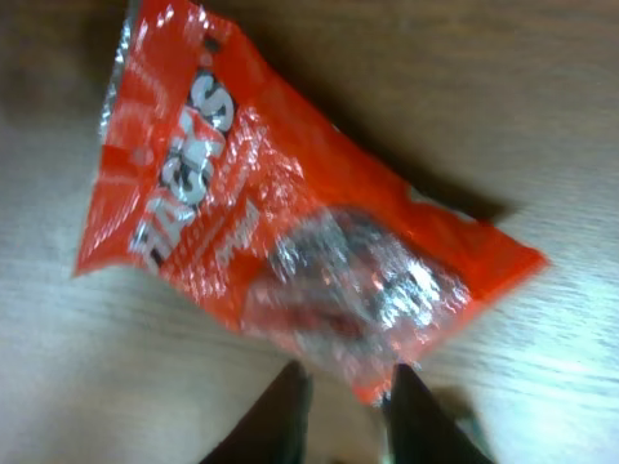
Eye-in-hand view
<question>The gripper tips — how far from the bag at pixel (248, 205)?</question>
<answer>About 8.4cm from the bag at pixel (248, 205).</answer>
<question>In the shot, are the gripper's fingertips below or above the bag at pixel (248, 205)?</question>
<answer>The gripper's fingertips appear below the bag at pixel (248, 205) in the shot.</answer>
